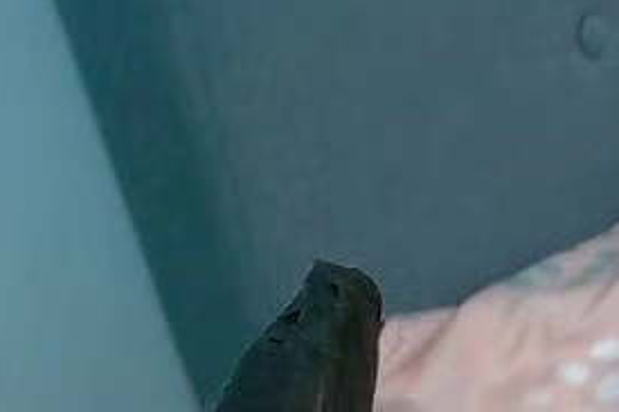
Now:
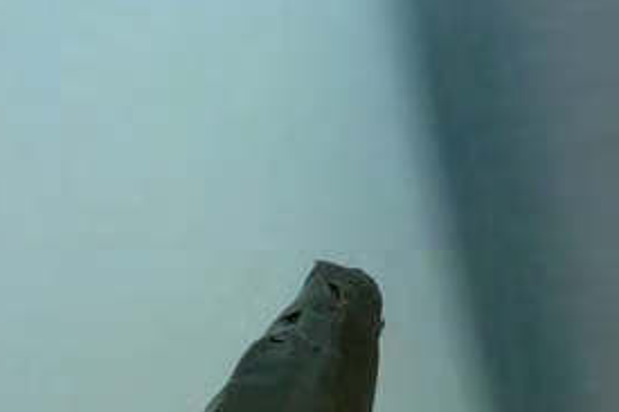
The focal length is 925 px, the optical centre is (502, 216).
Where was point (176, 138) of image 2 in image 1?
out of view
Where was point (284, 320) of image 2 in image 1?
on the gripper
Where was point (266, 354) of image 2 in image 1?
on the gripper
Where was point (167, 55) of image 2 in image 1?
out of view
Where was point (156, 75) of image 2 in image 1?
out of view
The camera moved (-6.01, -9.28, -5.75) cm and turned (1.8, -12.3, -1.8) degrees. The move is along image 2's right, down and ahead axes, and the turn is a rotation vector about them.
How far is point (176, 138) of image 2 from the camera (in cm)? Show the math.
Match in image 1: out of view, so can't triangulate
Depth by eye ≈ 38.0 cm
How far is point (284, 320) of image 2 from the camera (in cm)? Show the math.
Match in image 1: it moves with the camera, so can't triangulate
Depth by eye ≈ 9.1 cm
